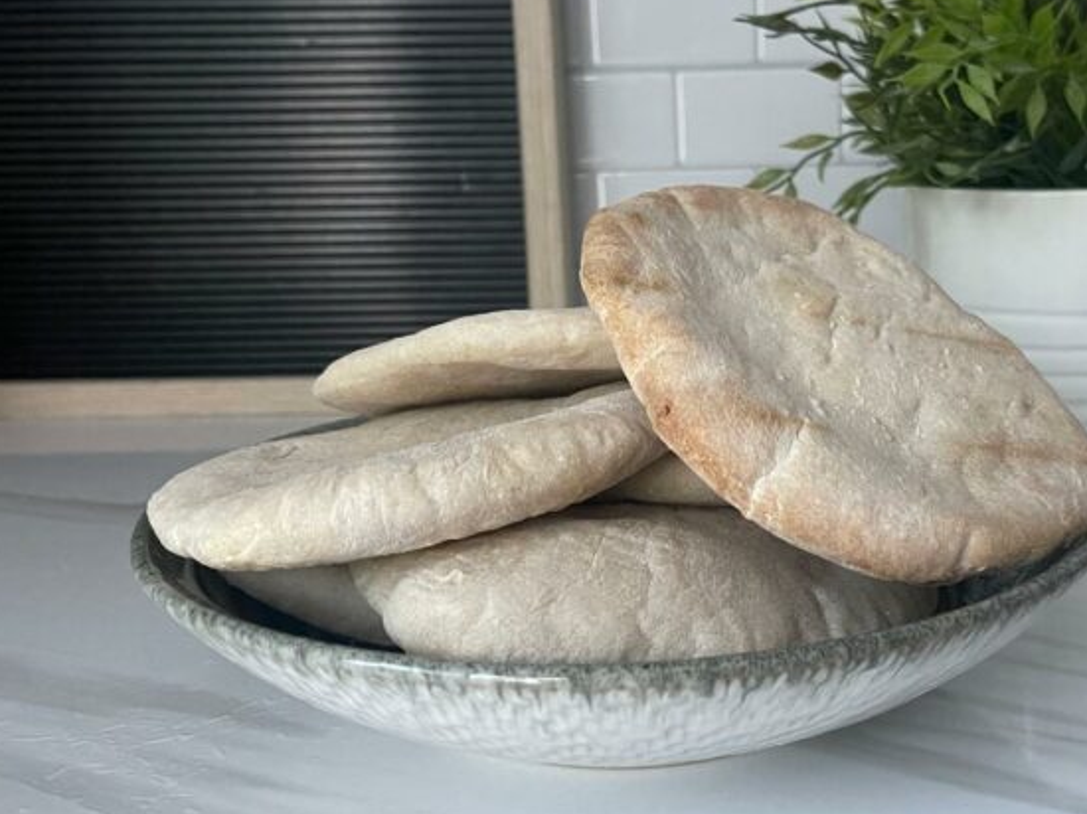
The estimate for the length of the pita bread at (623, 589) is 15.1 cm.
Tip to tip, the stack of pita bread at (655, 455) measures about 24.8 cm.
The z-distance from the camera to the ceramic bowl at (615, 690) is 41.0 cm.
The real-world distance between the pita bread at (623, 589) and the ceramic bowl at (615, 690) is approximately 3.7 cm.
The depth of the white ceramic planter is 69.6 cm.
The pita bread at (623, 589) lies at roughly 44.1 cm from the camera.
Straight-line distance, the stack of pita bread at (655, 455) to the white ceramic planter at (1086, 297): 29.1 cm.
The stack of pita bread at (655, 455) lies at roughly 46.6 cm from the camera.
